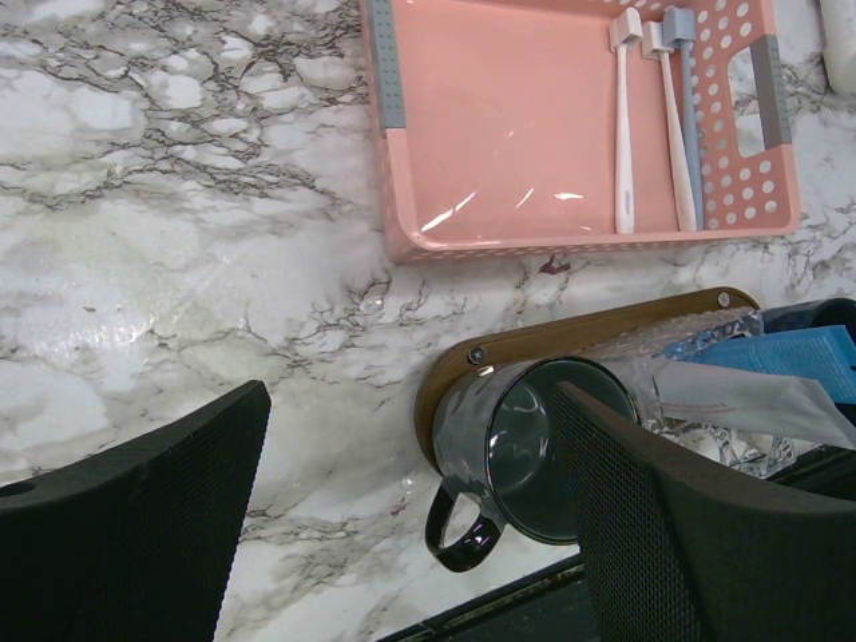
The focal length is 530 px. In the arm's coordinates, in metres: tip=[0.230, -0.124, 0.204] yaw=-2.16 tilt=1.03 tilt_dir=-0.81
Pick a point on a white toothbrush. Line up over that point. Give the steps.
White toothbrush: pixel (625, 30)
Going straight down, the gripper lands at: (319, 393)
Offset right in the image ≈ 0.224 m
Offset up in the image ≈ 0.280 m
Image right, in the arm's axes = (cos(yaw), sin(yaw)) = (cos(-2.16), sin(-2.16)) = (-0.556, -0.831)
Image up, in the arm's axes = (-sin(yaw), cos(yaw)) = (0.831, -0.556)
Move = offset right * image right + offset up * image up = 0.224 * (-0.556, -0.831) + 0.280 * (0.831, -0.556) = (0.108, -0.342) m
Goal = tip + move = (0.230, -0.124) + (0.108, -0.342) = (0.338, -0.466) m
Length of the move = sqrt(0.108^2 + (-0.342)^2) = 0.359 m
Lined up to begin with (within 0.02 m)? 0.359 >= 0.02, so no
